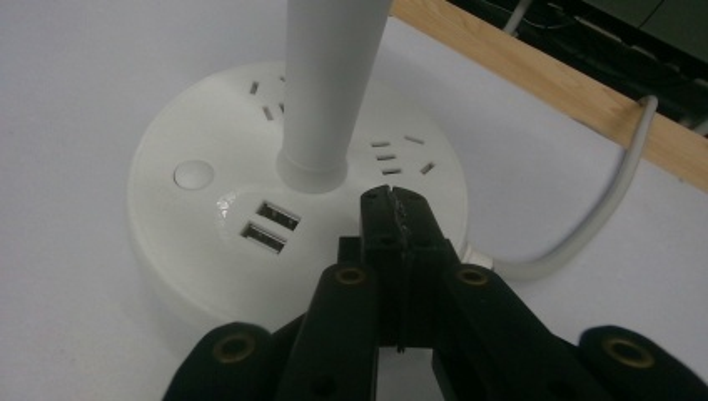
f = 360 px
Between the round button near [191, 176] and the wooden strip near [536, 79], the one that lies farther from the camera is the wooden strip.
The z-distance from the camera to the stem near [329, 86] is 8.8 cm.
Straight-line distance, the wooden strip near [536, 79] to the stem near [329, 86]: 24.6 cm.
The round button near [191, 176] is roughly 1.2 cm across.
